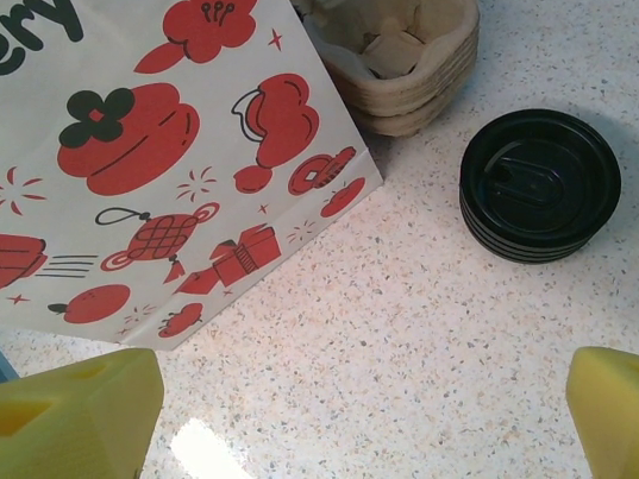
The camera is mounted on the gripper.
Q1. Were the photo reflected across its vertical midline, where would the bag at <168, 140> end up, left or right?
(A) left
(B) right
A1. (B) right

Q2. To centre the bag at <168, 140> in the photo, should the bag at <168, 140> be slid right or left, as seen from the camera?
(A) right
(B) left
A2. (A) right

